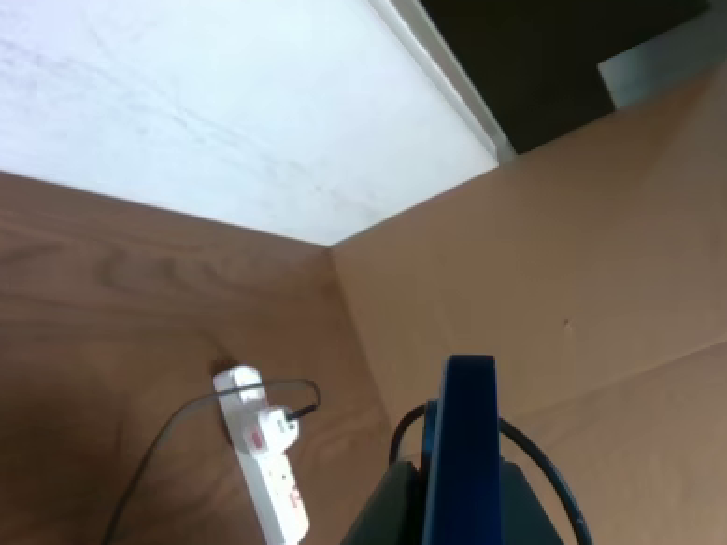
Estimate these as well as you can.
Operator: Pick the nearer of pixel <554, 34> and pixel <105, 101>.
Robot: pixel <105, 101>
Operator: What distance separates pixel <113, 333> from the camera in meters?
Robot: 0.62
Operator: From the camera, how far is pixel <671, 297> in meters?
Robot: 0.89
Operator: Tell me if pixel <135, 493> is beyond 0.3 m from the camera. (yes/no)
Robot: yes
